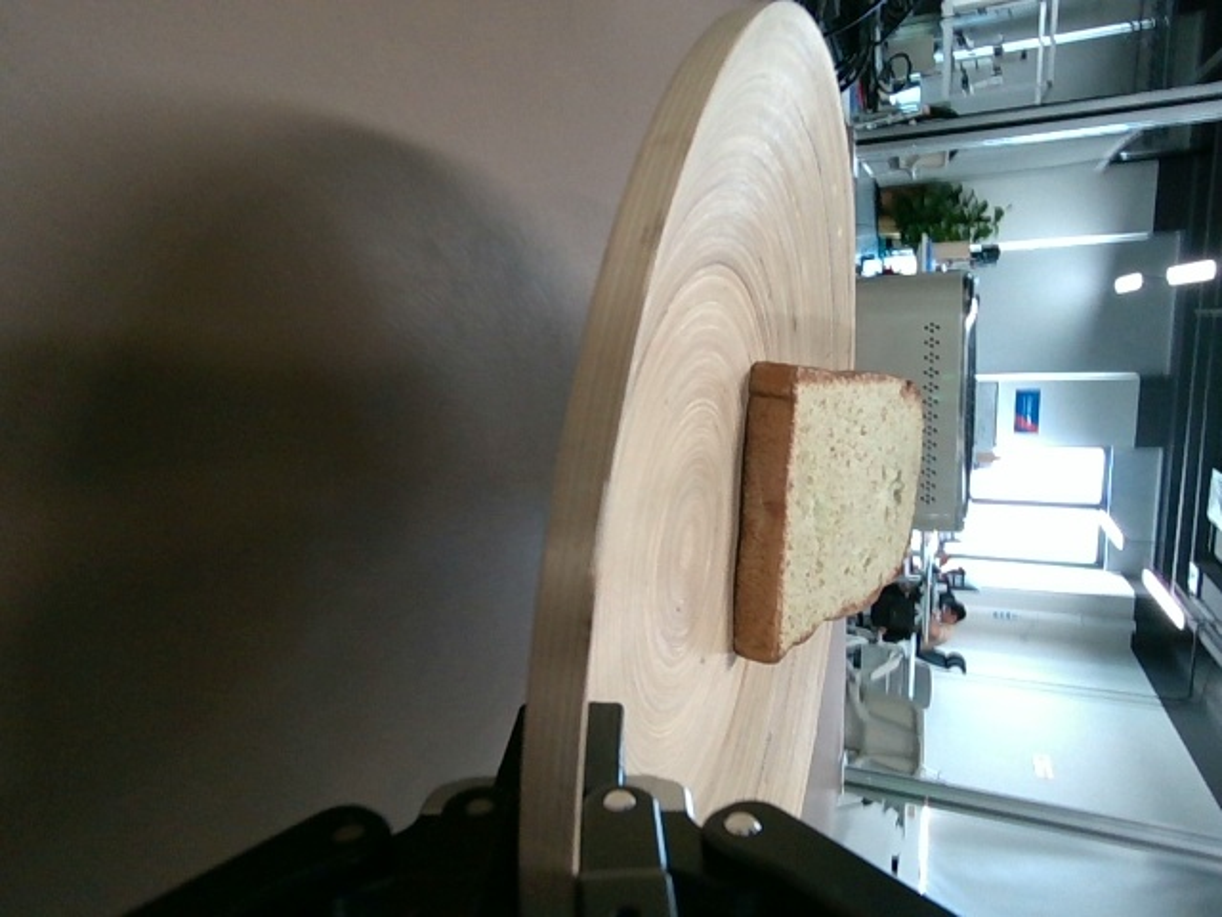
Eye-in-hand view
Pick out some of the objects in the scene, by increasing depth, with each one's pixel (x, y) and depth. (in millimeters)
bread slice: [831, 459], 298 mm
gray metal box: [919, 329], 668 mm

